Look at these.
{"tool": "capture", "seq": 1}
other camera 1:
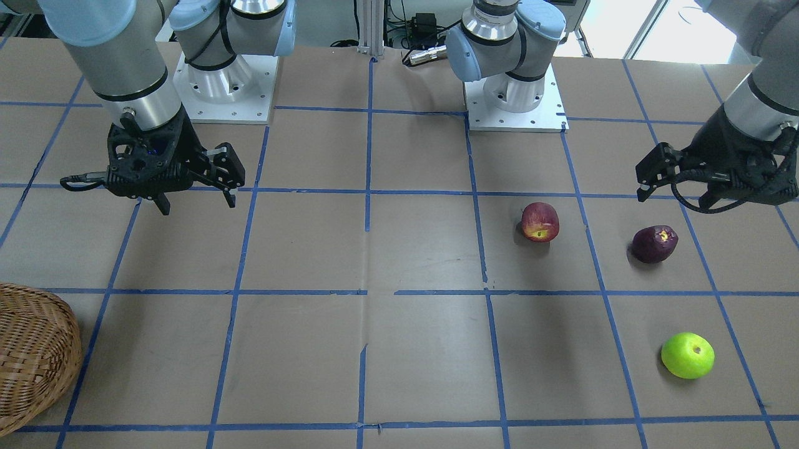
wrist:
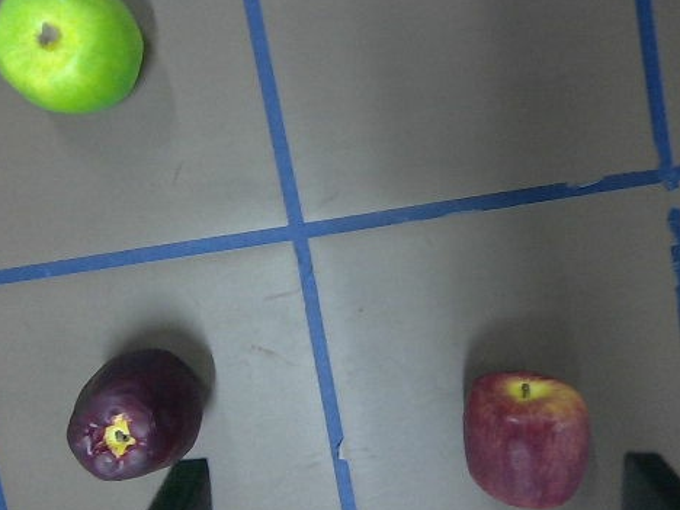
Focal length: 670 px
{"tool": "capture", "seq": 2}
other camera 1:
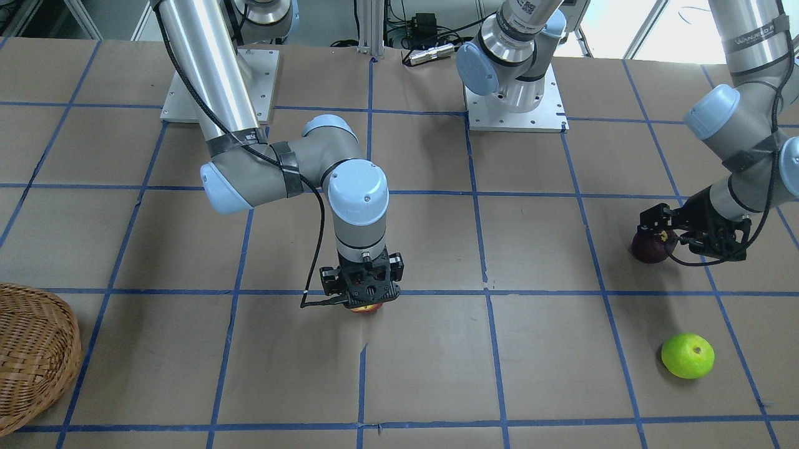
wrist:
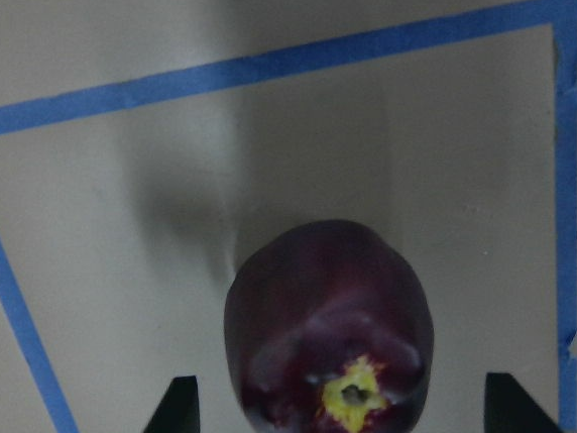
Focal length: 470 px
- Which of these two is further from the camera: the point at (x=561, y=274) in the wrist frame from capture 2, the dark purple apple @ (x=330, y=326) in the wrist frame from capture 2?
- The point at (x=561, y=274) in the wrist frame from capture 2.
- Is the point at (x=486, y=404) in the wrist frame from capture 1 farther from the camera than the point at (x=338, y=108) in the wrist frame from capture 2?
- Yes.
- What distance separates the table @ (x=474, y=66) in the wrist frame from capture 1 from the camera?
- 0.417 m.
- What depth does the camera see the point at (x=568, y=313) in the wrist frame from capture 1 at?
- 0.440 m.
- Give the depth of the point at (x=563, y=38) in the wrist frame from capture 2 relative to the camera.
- 0.177 m.
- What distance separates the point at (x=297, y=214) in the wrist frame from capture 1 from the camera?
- 0.439 m.
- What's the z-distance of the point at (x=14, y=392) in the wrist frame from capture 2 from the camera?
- 0.214 m.
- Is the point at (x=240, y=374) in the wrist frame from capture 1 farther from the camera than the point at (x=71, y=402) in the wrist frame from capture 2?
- Yes.
